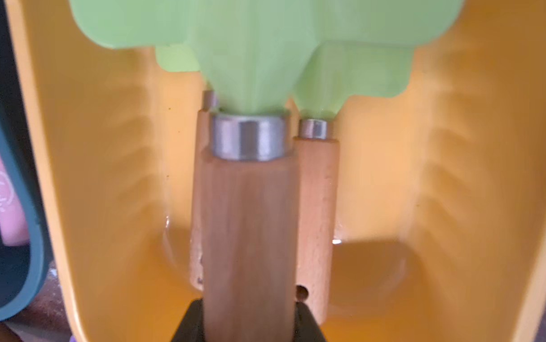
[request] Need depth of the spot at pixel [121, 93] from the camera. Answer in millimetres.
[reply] 131 millimetres.
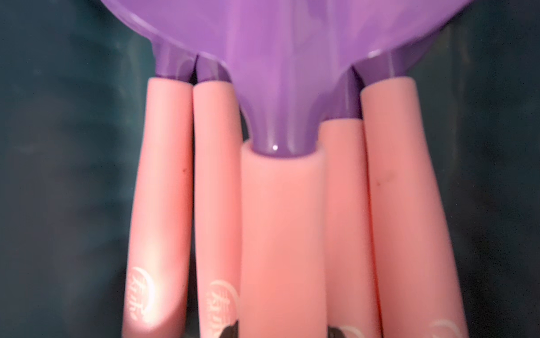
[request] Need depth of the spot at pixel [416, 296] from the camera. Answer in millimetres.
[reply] 84 millimetres.
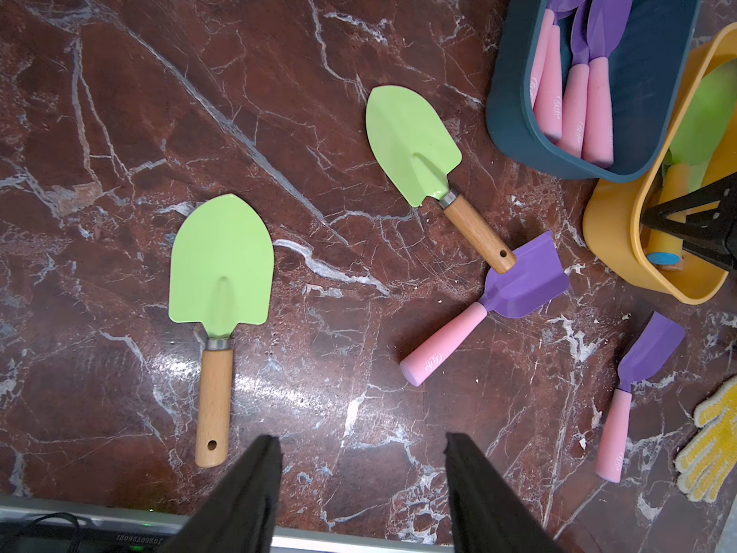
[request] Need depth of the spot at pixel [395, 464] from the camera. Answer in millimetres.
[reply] 321 millimetres.
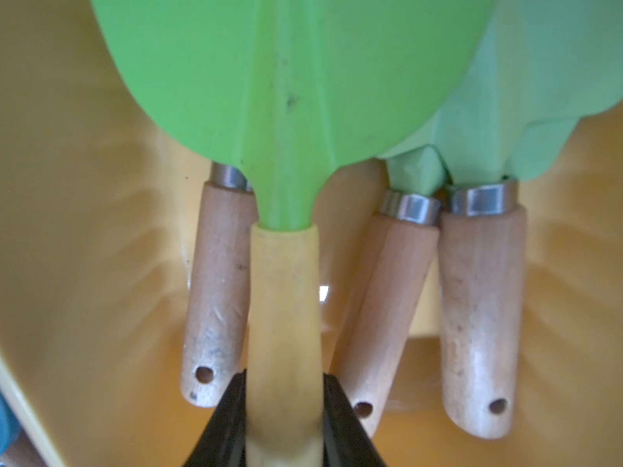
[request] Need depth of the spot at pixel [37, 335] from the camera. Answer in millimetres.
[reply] 58 millimetres.
